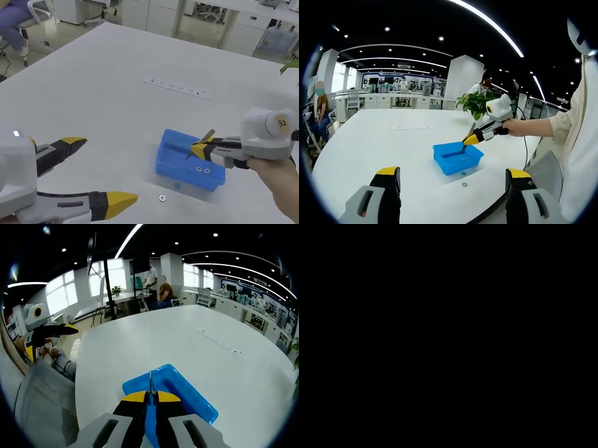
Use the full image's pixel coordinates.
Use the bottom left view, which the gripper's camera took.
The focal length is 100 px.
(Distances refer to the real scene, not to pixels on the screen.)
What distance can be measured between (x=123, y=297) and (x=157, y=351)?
2.033 meters

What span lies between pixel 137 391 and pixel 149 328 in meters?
0.358

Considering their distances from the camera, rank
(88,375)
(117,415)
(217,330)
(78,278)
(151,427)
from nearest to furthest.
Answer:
(117,415)
(151,427)
(88,375)
(217,330)
(78,278)

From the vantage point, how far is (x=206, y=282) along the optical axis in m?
4.465

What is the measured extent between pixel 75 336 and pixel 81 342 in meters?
2.591

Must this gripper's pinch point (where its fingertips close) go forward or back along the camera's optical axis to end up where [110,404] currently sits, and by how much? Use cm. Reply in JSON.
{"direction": "forward", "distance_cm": 6.5}

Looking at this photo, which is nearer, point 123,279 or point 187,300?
point 187,300

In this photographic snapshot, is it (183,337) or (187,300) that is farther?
(187,300)

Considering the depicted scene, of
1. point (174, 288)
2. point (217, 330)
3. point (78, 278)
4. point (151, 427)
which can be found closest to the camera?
point (151, 427)

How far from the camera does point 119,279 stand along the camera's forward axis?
3.288 metres

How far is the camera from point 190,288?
416.2 centimetres

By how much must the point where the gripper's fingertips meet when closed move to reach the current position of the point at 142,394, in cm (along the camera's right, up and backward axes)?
(-1.2, 1.0, 3.6)

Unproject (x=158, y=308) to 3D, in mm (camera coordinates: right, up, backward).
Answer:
(160, 706, -1892)

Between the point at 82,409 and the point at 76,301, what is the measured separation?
14.091 feet

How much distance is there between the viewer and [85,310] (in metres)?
0.679

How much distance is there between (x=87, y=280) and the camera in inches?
106.02

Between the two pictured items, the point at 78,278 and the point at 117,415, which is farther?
the point at 78,278

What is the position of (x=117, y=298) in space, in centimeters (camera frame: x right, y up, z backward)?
(-75.0, 102.0, -198.7)

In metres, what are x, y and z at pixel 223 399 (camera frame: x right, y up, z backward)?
(0.186, -0.143, -0.167)

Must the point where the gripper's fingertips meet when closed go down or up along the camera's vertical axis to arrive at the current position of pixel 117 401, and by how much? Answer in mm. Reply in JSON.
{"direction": "down", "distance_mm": 79}

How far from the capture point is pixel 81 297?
291.2 centimetres

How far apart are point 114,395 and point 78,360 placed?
247mm

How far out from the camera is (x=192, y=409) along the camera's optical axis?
0.165 metres

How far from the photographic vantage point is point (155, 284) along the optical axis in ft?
7.158

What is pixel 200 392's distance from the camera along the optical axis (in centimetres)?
20.3

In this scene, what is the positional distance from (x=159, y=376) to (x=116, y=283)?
13.974ft

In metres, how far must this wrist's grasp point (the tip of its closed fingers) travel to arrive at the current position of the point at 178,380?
0.094
